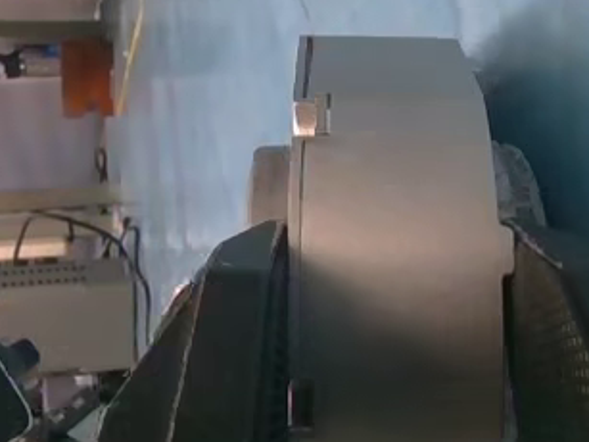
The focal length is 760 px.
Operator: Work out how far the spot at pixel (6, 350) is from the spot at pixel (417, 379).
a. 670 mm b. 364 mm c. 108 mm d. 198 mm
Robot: d. 198 mm
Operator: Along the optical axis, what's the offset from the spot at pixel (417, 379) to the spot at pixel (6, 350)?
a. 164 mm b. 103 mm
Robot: a. 164 mm
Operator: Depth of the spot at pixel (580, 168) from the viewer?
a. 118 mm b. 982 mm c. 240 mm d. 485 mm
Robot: a. 118 mm
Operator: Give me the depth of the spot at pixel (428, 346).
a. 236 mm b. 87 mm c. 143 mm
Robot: b. 87 mm
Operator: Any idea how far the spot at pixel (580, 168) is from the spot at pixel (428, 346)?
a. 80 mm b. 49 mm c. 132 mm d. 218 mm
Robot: b. 49 mm
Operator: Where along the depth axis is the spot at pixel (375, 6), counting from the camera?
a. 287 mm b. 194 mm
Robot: b. 194 mm
